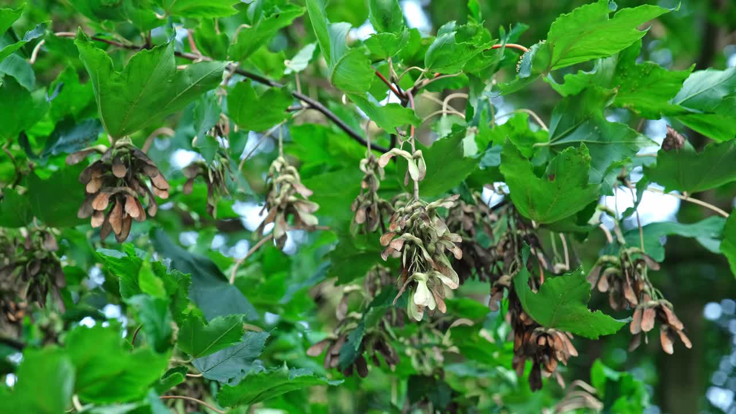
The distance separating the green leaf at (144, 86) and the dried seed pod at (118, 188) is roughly 0.09m.
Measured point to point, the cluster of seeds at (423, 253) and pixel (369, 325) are 0.20m apart.
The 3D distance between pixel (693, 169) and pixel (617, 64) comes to 0.13m.
